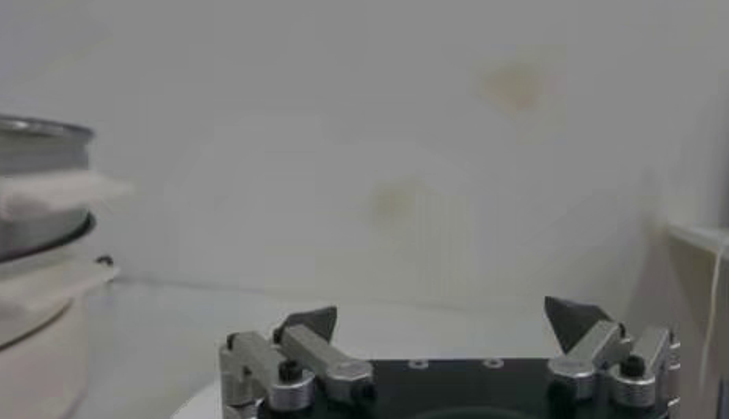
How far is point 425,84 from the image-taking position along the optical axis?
0.67 metres

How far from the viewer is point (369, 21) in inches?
26.06

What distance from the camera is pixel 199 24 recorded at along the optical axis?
26.58 inches

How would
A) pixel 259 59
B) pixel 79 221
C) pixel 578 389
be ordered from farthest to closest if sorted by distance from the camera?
pixel 259 59 → pixel 79 221 → pixel 578 389

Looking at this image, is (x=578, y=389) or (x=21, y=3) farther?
(x=21, y=3)

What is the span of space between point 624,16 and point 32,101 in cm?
78.5

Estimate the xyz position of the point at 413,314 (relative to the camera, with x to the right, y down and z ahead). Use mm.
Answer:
(66, 138, 686)

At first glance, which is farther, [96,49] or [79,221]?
[96,49]

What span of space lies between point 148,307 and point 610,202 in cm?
61.4

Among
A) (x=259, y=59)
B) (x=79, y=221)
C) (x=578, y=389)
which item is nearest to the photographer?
(x=578, y=389)

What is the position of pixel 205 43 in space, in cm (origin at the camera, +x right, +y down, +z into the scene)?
(-20.0, -21.2, 67.7)

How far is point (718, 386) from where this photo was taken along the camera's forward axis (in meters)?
0.52

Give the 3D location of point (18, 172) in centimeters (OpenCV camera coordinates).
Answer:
(-21.1, -2.3, 33.9)

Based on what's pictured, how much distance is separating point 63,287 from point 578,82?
2.034 feet

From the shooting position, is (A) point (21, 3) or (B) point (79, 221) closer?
(B) point (79, 221)

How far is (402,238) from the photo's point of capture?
0.70 m

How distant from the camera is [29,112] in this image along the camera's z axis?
0.70 m

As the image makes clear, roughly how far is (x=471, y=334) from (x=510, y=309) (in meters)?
0.11

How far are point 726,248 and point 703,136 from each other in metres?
0.20

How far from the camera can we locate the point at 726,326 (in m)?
0.54

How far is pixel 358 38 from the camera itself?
0.67 meters

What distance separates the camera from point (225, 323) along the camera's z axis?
2.037 feet

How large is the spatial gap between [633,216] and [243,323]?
54.1cm
